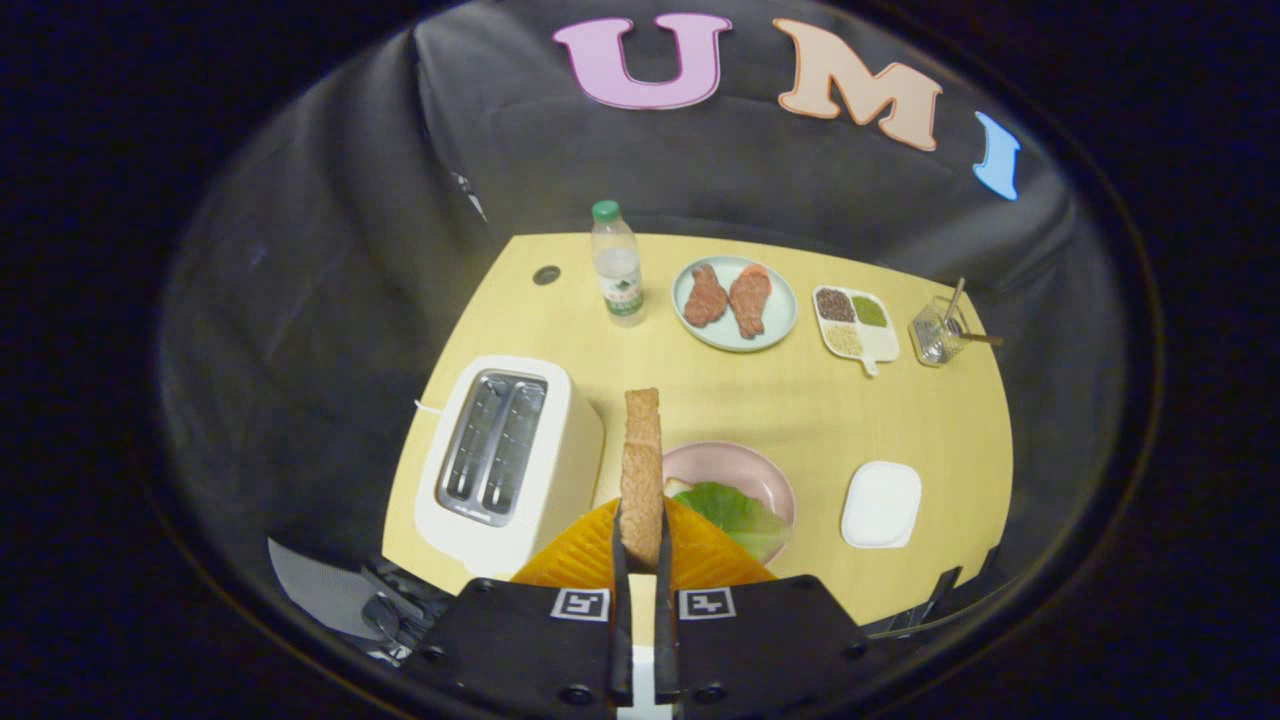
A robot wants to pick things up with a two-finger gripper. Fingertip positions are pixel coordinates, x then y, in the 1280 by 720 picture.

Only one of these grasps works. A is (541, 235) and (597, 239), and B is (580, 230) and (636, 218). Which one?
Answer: B

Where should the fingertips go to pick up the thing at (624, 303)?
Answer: [[576, 224], [635, 230]]

